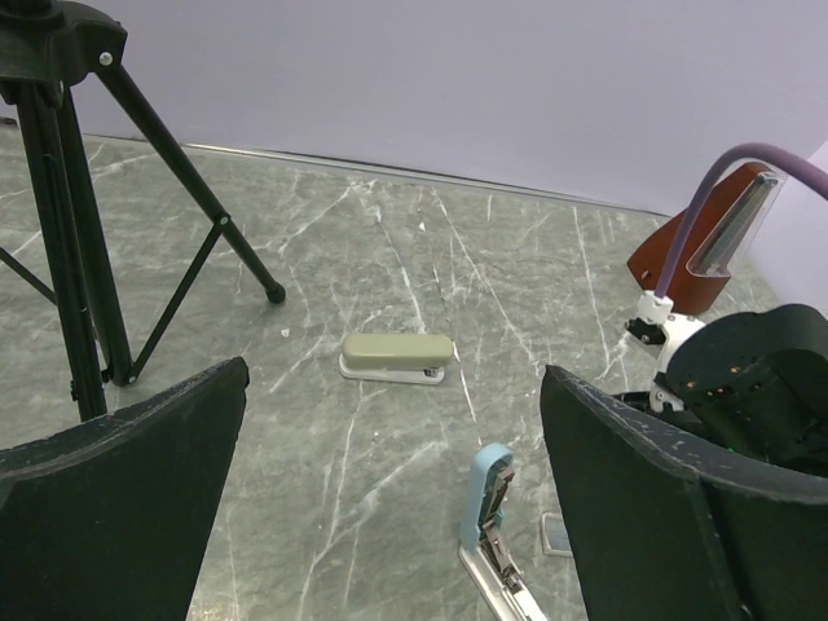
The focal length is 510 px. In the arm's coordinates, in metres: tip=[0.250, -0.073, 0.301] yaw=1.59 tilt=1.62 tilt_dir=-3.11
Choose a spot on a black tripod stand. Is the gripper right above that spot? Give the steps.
Black tripod stand: pixel (56, 44)
Going straight down, the gripper lands at: (283, 604)
Gap right in the image ≈ -0.148 m
Gap up in the image ≈ 0.132 m
Image right, in the arm's axes = (cos(yaw), sin(yaw)) = (cos(1.59), sin(1.59)) = (-0.019, 1.000)
Image up, in the arm's axes = (-sin(yaw), cos(yaw)) = (-1.000, -0.019)
Move = gap right × image right + gap up × image up = -0.148 × (-0.019, 1.000) + 0.132 × (-1.000, -0.019) = (-0.129, -0.151) m
Target = tip + move = (0.250, -0.073) + (-0.129, -0.151) = (0.121, -0.224) m
Length of the move = √((-0.129)² + (-0.151)²) = 0.199 m
Lined up (within 0.02 m)? 0.199 ≥ 0.02, so no
